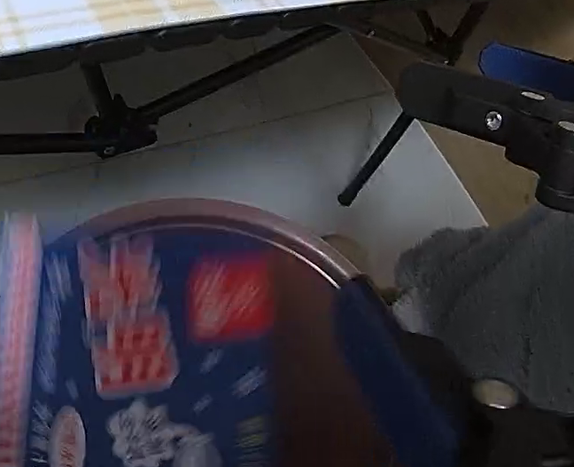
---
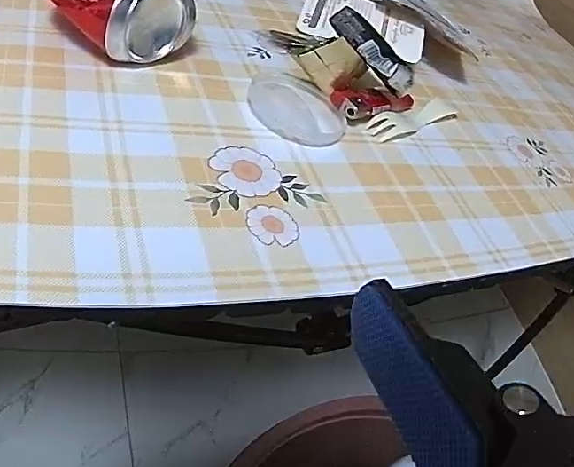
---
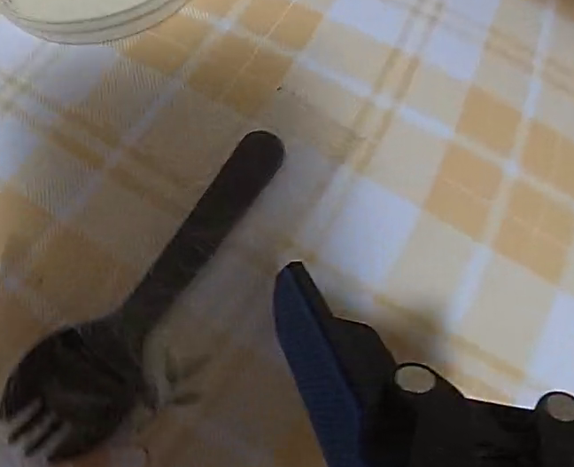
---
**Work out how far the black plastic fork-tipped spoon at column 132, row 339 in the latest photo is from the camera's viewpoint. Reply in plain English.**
5.1 in from the camera.

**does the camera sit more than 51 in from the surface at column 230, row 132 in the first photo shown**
No

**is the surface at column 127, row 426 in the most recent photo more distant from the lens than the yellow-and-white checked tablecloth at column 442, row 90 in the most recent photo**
No

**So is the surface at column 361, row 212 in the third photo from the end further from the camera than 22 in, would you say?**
Yes

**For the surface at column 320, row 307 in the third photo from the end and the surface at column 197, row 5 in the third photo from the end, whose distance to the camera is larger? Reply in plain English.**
The surface at column 320, row 307 in the third photo from the end is further away.

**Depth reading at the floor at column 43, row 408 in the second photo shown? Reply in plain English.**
Roughly 24.3 in.

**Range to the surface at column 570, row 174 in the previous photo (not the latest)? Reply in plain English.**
I'd say 17.0 in.

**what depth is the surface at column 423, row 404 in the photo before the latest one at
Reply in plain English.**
Depth: 3.6 in.

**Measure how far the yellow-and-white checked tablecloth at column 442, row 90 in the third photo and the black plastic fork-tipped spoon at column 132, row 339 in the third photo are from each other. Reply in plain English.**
Estimated: 4.6 in.

